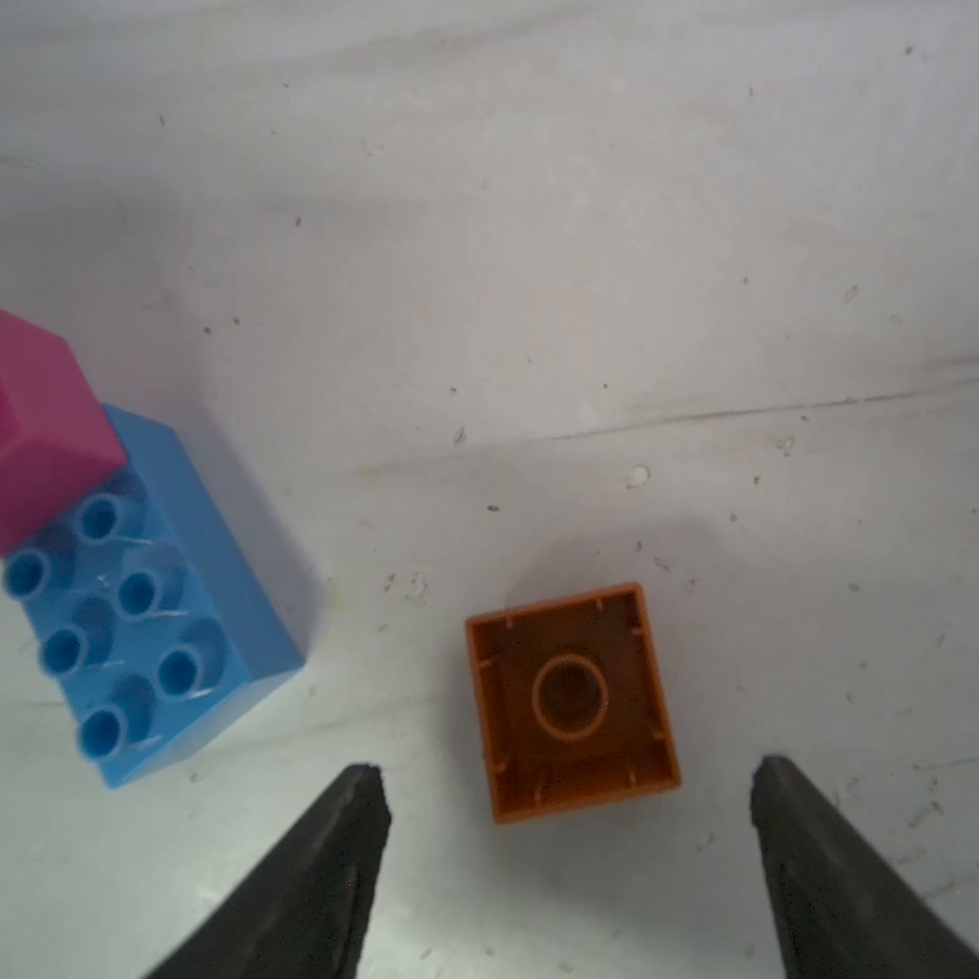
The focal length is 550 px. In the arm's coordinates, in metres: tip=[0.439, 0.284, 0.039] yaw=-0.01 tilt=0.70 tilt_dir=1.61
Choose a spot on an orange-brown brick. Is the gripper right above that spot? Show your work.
Orange-brown brick: at (571, 670)
Spot straight below the gripper: (563, 792)
Gap right in the image ≈ 0.002 m
Gap up in the image ≈ 0.019 m
Image right, in the arm's axes = (cos(yaw), sin(yaw)) = (cos(-0.01), sin(-0.01)) = (1.000, -0.010)
Image up, in the arm's axes = (-sin(yaw), cos(yaw)) = (0.010, 1.000)
Move = gap right × image right + gap up × image up = 0.002 × (1.000, -0.010) + 0.019 × (0.010, 1.000) = (0.002, 0.019) m
New position = tip + move = (0.439, 0.284) + (0.002, 0.019) = (0.441, 0.303) m
Length of the move = √(0.002² + 0.019²) = 0.019 m
Lined up (within 0.02 m)? 0.019 < 0.02, so yes
